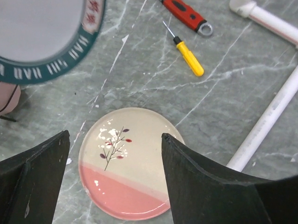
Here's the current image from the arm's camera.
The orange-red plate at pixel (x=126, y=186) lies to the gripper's right.
